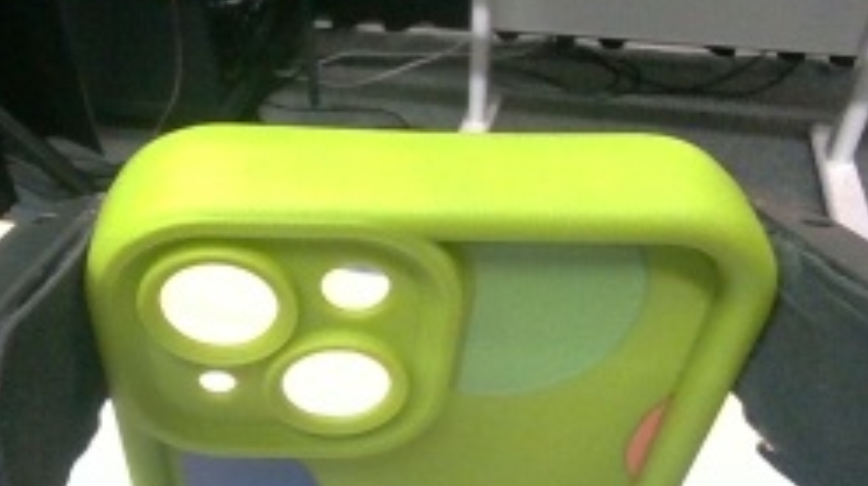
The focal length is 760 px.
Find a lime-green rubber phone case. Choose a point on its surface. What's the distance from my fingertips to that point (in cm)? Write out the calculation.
Where the fingertips would meet: at (398, 242), depth ~ 11.2 cm
Lime-green rubber phone case: at (428, 319), depth ~ 7.9 cm
Ahead = object depth - fingertip depth = 7.9 - 11.2 = -3.3 cm
Right of the fingertips ~ 0.1 cm
Down from the fingertips ~ 0.6 cm
Distance = sqrt(ahead**2 + right**2 + down**2) = sqrt((-3.3)**2 + 0.1**2 + 0.6**2) = 3.4 cm
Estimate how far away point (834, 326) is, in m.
0.074
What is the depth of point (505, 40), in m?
2.197
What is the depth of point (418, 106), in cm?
194.8
